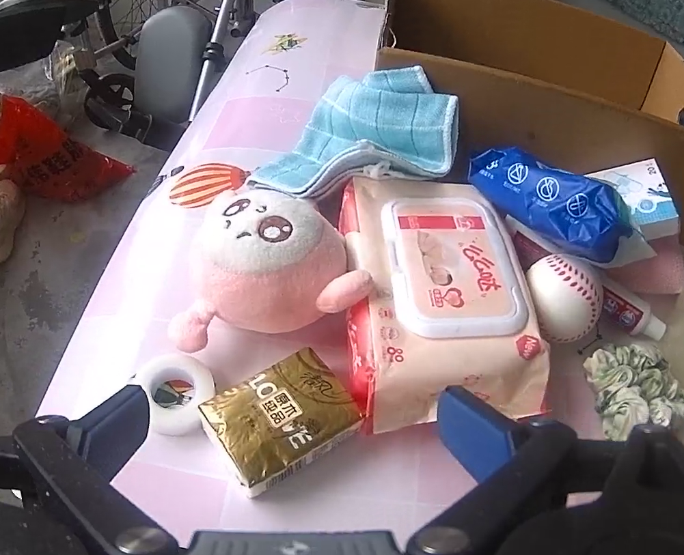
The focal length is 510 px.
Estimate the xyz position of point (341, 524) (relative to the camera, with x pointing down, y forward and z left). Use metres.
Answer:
(0.130, 0.246, -0.002)

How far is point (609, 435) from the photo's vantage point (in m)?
0.277

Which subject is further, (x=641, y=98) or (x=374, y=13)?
(x=374, y=13)

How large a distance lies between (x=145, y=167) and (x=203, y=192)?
854 mm

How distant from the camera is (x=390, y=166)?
339 mm

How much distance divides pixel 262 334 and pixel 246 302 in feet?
0.144

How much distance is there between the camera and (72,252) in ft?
3.186

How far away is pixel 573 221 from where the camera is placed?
0.931 feet

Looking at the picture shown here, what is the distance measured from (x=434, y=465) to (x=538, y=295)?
0.124 m

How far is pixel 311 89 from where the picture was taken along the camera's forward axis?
0.528m

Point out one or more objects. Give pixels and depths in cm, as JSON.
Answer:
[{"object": "gold tissue pack", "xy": [280, 426], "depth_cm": 25.0}, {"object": "white tape roll", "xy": [176, 394], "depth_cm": 28.6}]

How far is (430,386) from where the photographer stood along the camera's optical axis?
10.32 inches

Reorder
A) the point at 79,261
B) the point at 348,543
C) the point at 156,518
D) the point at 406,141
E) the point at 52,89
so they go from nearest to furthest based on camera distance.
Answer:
the point at 348,543 < the point at 156,518 < the point at 406,141 < the point at 79,261 < the point at 52,89

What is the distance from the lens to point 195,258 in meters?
0.290

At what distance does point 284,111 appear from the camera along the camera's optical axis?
0.495 metres

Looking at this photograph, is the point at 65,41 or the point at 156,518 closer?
the point at 156,518

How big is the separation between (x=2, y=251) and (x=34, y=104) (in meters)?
0.439

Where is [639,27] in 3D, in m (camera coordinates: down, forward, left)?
(-0.891, 1.460, -1.105)
